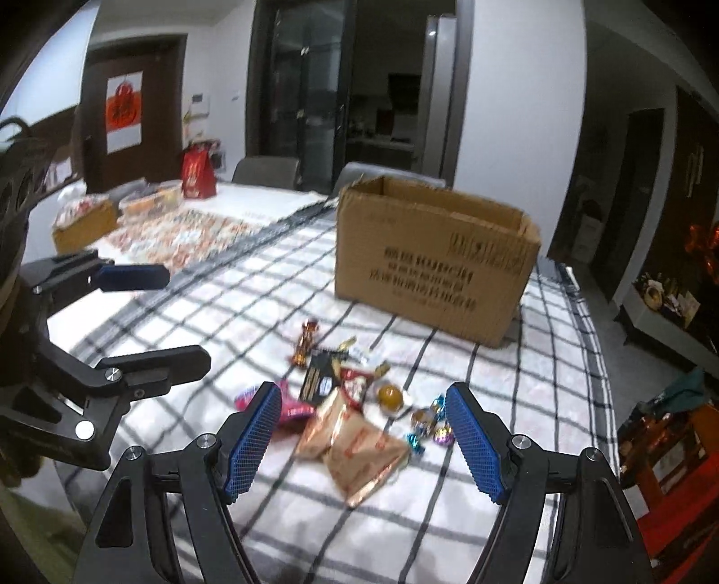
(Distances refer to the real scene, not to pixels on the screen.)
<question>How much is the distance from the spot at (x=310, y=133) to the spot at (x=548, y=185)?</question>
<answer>152.4 cm</answer>
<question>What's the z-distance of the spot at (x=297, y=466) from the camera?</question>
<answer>19.7 cm</answer>
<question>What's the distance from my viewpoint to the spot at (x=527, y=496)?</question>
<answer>5.1 cm</answer>
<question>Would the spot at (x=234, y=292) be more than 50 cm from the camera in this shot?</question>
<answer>no</answer>
